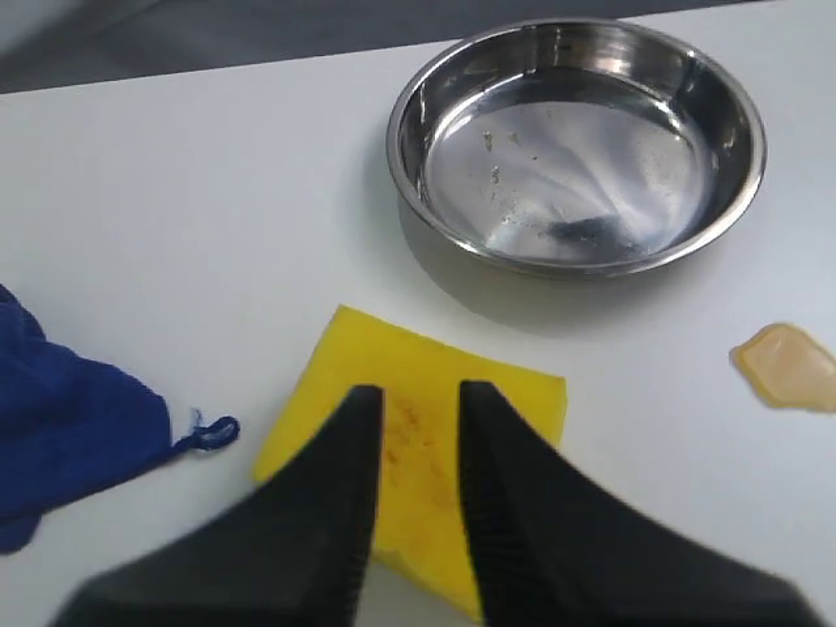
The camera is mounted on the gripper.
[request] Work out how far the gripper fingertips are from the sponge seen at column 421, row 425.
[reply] 0.18m
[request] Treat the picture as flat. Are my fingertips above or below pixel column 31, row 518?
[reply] above
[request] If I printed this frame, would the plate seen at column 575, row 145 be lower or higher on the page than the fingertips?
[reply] higher
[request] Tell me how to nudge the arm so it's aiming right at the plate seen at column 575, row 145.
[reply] 0.11m to the right / 0.00m up
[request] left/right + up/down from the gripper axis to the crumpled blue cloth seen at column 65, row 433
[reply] 0.20m to the left / 0.14m down
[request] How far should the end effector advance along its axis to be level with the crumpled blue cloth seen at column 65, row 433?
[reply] 0.22m
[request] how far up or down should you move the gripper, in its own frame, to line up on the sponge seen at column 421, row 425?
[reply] 0.09m down
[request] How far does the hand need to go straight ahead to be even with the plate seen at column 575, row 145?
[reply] 0.37m
